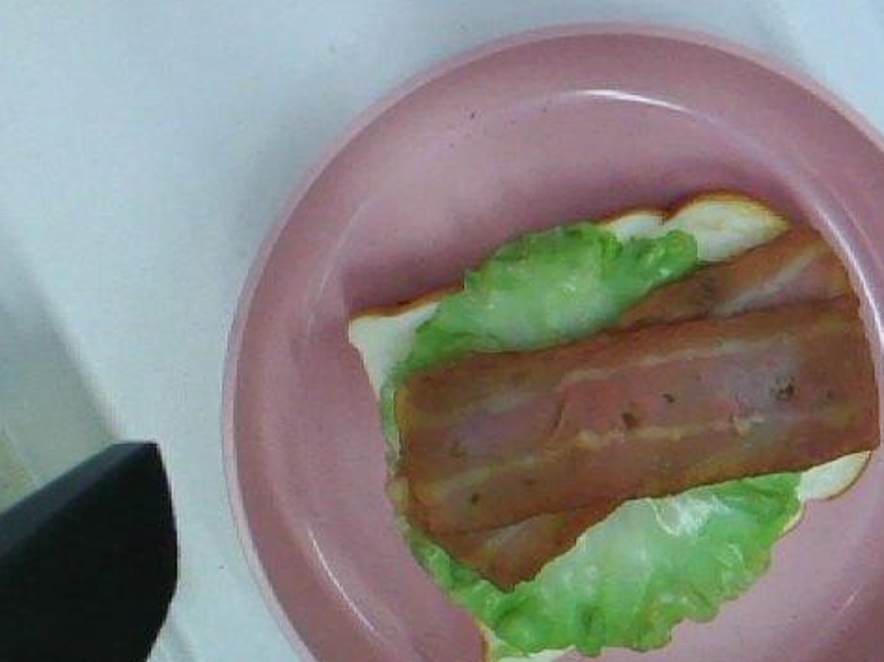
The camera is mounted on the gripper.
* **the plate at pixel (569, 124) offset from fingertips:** right: 1 centimetre, up: 1 centimetre and forward: 16 centimetres
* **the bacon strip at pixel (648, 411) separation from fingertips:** 12 centimetres
